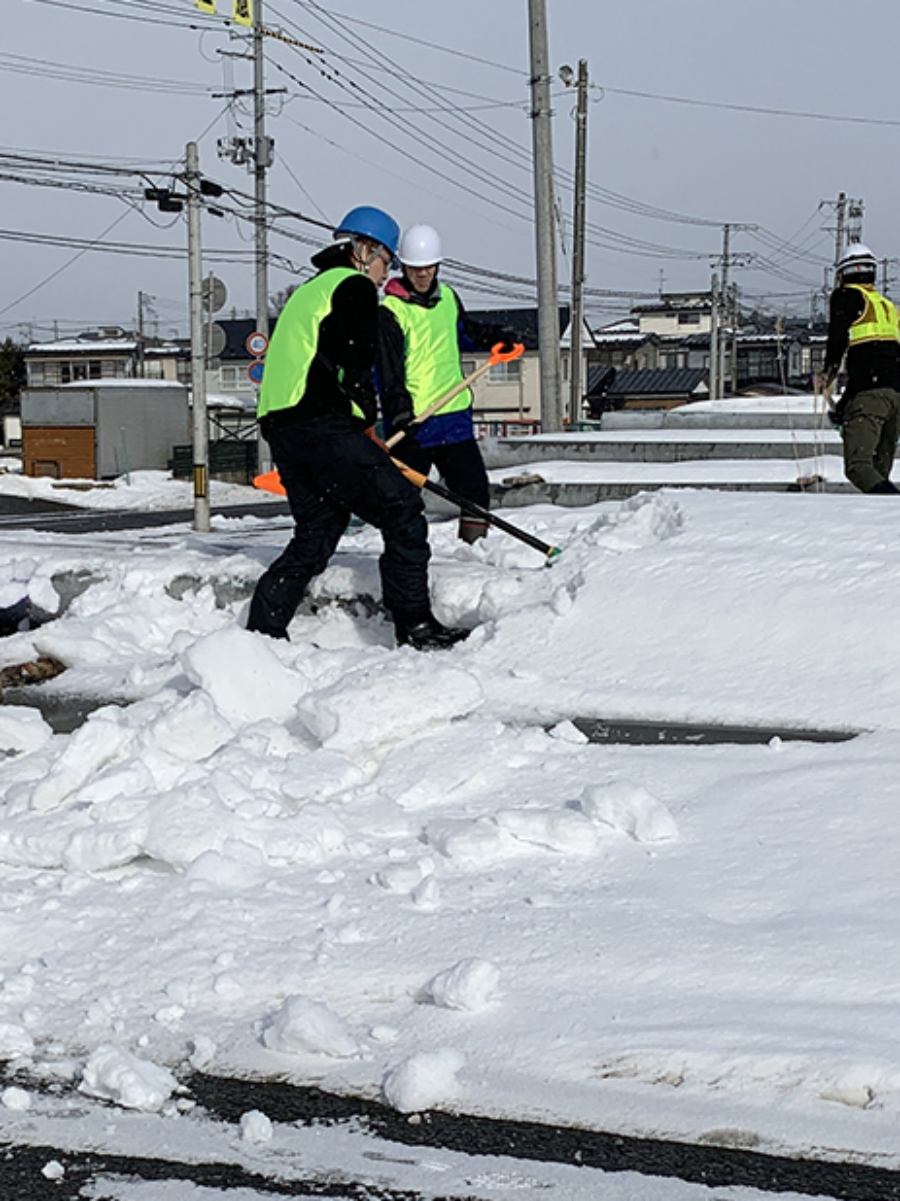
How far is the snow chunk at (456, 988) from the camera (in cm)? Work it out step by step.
Endpoints: (422, 988), (498, 988)
Actual span ≈ 15.3 cm
Span in the image = 498 − 422 = 76 px
Focal length ≈ 1470 px
Distance from the camera = focal length × actual span / span in the image = 1470 × 15.3 / 76 = 295.9 cm
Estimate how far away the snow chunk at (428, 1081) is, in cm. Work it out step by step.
Endpoints: (383, 1093), (464, 1063)
Actual span ≈ 15.8 cm
Span in the image = √((464 − 383)² + (1093 − 1063)²) = 86 px
Distance from the camera = focal length × actual span / span in the image = 1470 × 15.8 / 86 = 270.1 cm
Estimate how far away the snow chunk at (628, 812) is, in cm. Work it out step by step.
Endpoints: (584, 790), (677, 836)
Actual span ≈ 25.9 cm
Span in the image = √((677 − 584)² + (836 − 790)²) = 104 px
Distance from the camera = focal length × actual span / span in the image = 1470 × 25.9 / 104 = 366.1 cm
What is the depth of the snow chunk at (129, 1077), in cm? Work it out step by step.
Endpoints: (84, 1064), (172, 1094)
Actual span ≈ 17.4 cm
Span in the image = √((172 − 84)² + (1094 − 1064)²) = 93 px
Distance from the camera = focal length × actual span / span in the image = 1470 × 17.4 / 93 = 275.0 cm
